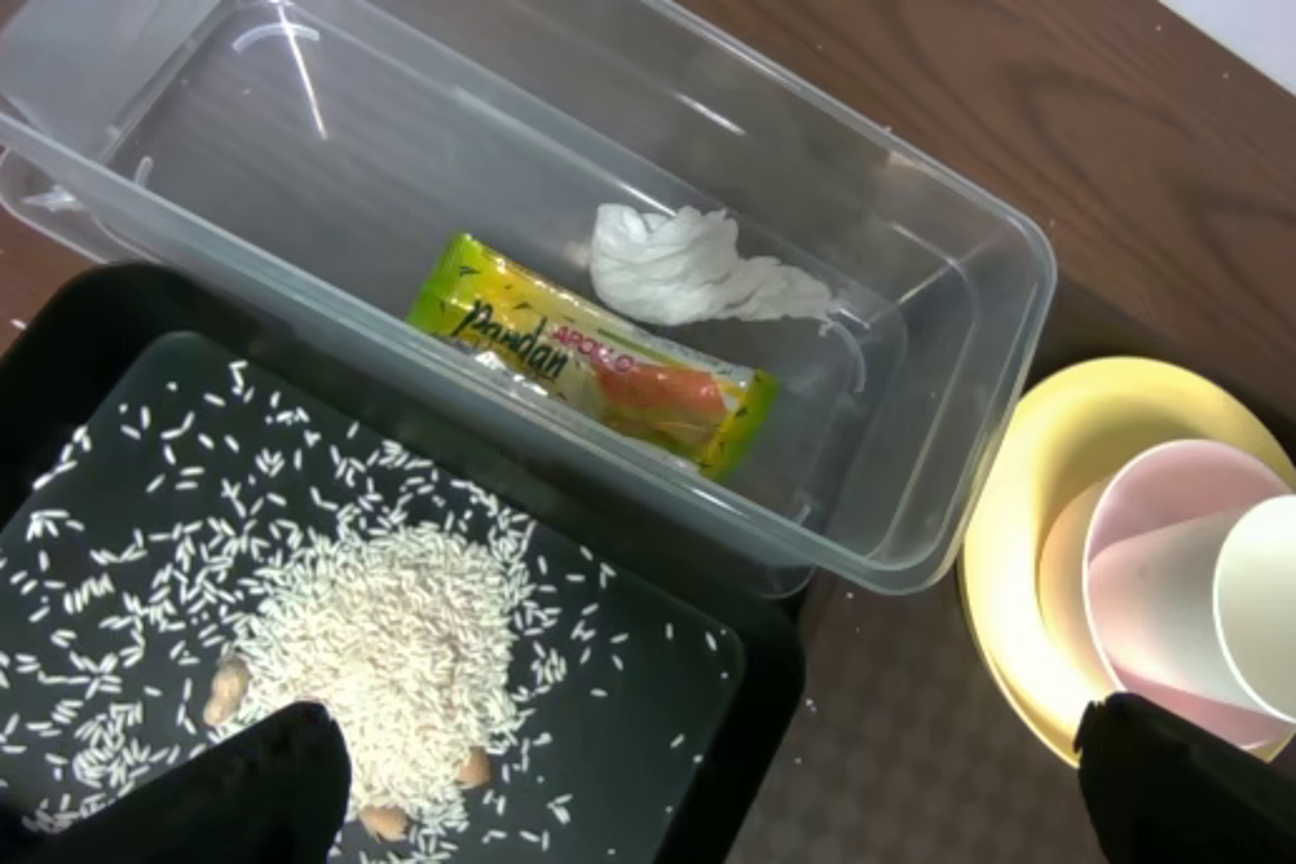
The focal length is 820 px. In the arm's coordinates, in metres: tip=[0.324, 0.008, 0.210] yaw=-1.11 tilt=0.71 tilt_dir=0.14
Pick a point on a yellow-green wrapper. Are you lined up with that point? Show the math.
Yellow-green wrapper: at (681, 400)
Going straight down, the gripper lands at: (551, 664)
Offset right in the image ≈ 0.043 m
Offset up in the image ≈ 0.097 m
Image right, in the arm's axes = (cos(yaw), sin(yaw)) = (cos(-1.11), sin(-1.11)) = (0.445, -0.896)
Image up, in the arm's axes = (-sin(yaw), cos(yaw)) = (0.896, 0.445)
Move = offset right * image right + offset up * image up = 0.043 * (0.445, -0.896) + 0.097 * (0.896, 0.445) = (0.106, 0.005) m
New position = tip + move = (0.324, 0.008) + (0.106, 0.005) = (0.430, 0.013) m
Length of the move = sqrt(0.106^2 + 0.005^2) = 0.106 m
Lined up (within 0.02 m)? 0.106 >= 0.02, so no
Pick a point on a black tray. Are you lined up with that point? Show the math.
Black tray: at (101, 340)
Going straight down, the gripper lands at: (551, 664)
Offset right in the image ≈ -0.156 m
Offset up in the image ≈ 0.106 m
Image right, in the arm's axes = (cos(yaw), sin(yaw)) = (cos(-1.11), sin(-1.11)) = (0.445, -0.896)
Image up, in the arm's axes = (-sin(yaw), cos(yaw)) = (0.896, 0.445)
Move = offset right * image right + offset up * image up = -0.156 * (0.445, -0.896) + 0.106 * (0.896, 0.445) = (0.026, 0.187) m
New position = tip + move = (0.324, 0.008) + (0.026, 0.187) = (0.350, 0.195) m
Length of the move = sqrt(0.026^2 + 0.187^2) = 0.189 m
Lined up (within 0.02 m)? 0.189 >= 0.02, so no
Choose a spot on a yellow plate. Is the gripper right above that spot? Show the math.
Yellow plate: at (1111, 405)
Going straight down, the gripper lands at: (551, 664)
Offset right in the image ≈ 0.243 m
Offset up in the image ≈ 0.112 m
Image right, in the arm's axes = (cos(yaw), sin(yaw)) = (cos(-1.11), sin(-1.11)) = (0.445, -0.896)
Image up, in the arm's axes = (-sin(yaw), cos(yaw)) = (0.896, 0.445)
Move = offset right * image right + offset up * image up = 0.243 * (0.445, -0.896) + 0.112 * (0.896, 0.445) = (0.208, -0.168) m
New position = tip + move = (0.324, 0.008) + (0.208, -0.168) = (0.532, -0.160) m
Length of the move = sqrt(0.208^2 + (-0.168)^2) = 0.267 m
Lined up (within 0.02 m)? 0.267 >= 0.02, so no
